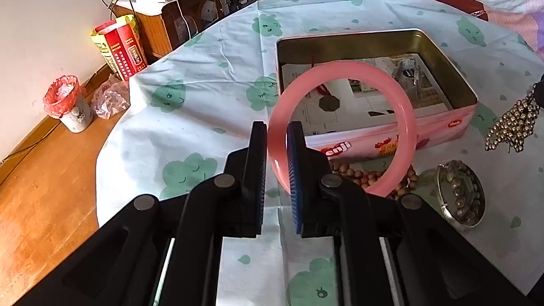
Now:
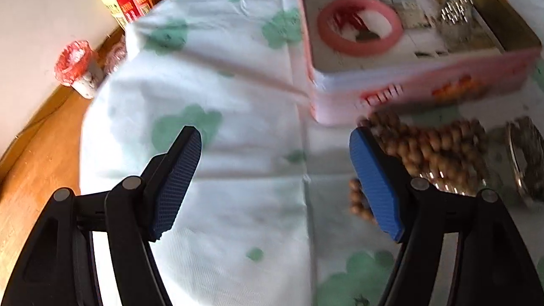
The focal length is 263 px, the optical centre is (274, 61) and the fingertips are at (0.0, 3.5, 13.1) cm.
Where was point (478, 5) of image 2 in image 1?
[430, 65]
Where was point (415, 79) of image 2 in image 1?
[362, 136]
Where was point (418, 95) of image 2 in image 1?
[365, 148]
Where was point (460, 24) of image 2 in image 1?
[410, 85]
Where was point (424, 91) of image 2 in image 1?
[370, 145]
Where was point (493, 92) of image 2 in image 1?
[432, 141]
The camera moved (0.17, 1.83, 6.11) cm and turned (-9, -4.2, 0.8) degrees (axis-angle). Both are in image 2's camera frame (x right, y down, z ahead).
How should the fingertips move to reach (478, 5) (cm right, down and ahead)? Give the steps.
In image 1: (430, 65)
Lens distortion: too large to triangulate
Depth ~ 21.4 cm
Right of the camera ~ 22.0 cm
Down from the camera ~ -6.1 cm
Offset = (right, down, depth) - fingertips = (22.0, -6.1, 21.4) - (0.0, 3.5, 13.1) = (22.0, -9.6, 8.3) cm
Would the fingertips close on that exact spot? no
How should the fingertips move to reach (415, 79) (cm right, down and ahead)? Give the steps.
In image 1: (362, 136)
Lens distortion: too large to triangulate
Depth ~ 13.7 cm
Right of the camera ~ 8.2 cm
Down from the camera ~ 1.0 cm
Offset = (right, down, depth) - fingertips = (8.2, 1.0, 13.7) - (0.0, 3.5, 13.1) = (8.2, -2.5, 0.6) cm
Would the fingertips close on that exact spot? no
